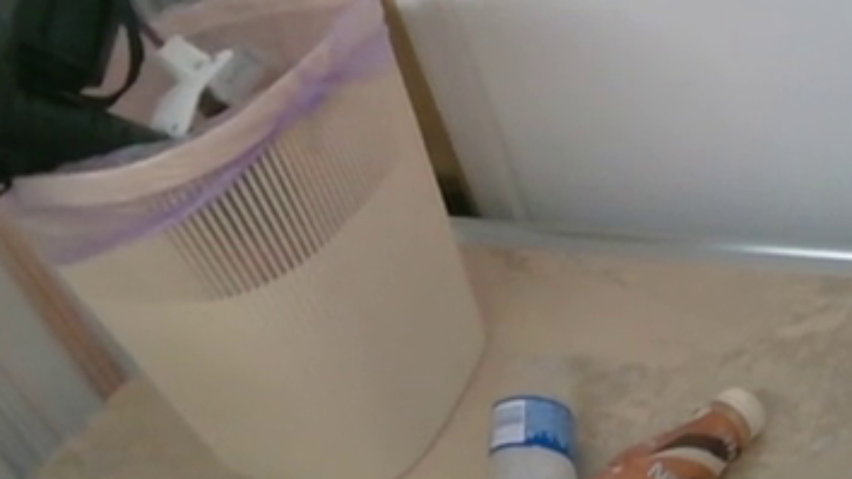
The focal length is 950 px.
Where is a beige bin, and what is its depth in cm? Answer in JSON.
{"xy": [290, 297], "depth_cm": 57.1}
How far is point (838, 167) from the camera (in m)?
0.755
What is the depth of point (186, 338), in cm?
60.2
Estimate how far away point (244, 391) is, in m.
0.626
